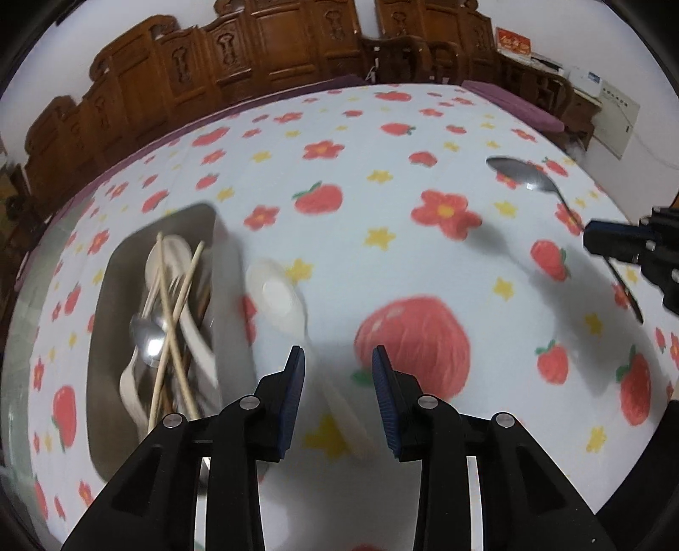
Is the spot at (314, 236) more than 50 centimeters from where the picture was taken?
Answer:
No.
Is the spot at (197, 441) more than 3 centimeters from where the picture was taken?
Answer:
Yes.
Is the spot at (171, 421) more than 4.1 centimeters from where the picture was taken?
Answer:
Yes.
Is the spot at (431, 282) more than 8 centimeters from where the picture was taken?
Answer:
Yes.
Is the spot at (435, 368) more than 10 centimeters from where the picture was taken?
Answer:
Yes.
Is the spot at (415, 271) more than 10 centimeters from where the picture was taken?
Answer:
Yes.
